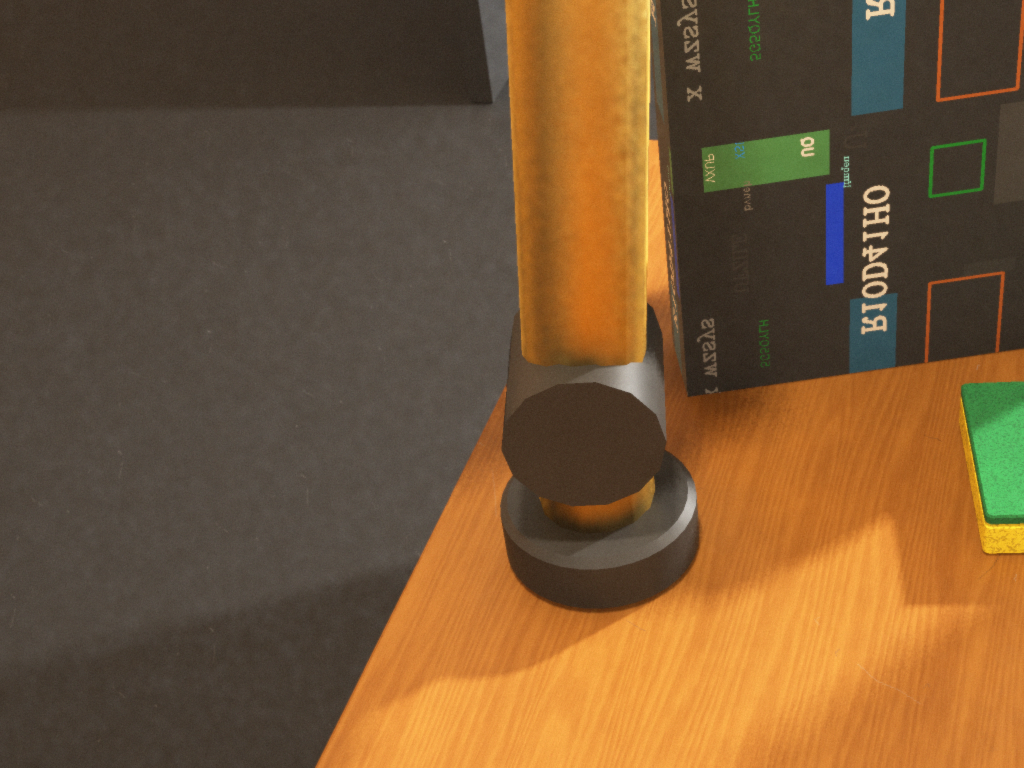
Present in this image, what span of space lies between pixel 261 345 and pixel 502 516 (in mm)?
1362

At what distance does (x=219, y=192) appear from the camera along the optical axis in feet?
8.11

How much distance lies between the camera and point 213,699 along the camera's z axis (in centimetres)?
167.8

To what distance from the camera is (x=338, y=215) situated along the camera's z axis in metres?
2.38

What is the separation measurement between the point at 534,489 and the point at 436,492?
1113mm

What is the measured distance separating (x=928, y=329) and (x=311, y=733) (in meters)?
0.91

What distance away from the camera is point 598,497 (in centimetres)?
77.9

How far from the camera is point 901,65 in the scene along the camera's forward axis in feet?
2.69

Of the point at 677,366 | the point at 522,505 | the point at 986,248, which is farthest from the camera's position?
the point at 677,366

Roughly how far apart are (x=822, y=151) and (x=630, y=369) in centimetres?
18.0

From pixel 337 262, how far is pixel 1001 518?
1.58 meters

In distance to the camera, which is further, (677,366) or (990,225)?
(677,366)

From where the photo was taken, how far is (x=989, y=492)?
812 millimetres

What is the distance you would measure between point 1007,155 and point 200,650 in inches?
44.28

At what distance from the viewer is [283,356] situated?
2.13 m

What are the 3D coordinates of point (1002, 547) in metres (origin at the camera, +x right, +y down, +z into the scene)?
(0.240, 0.080, 0.810)

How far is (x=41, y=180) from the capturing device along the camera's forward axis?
2.56 m

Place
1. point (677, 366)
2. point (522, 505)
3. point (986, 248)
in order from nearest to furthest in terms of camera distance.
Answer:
point (522, 505) < point (986, 248) < point (677, 366)

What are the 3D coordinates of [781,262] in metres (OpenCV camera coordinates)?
(0.144, -0.065, 0.887)

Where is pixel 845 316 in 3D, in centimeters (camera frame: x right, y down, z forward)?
(18.4, -3.7, 91.2)

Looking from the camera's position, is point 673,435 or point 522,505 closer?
point 522,505

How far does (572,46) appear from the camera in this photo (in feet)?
2.13
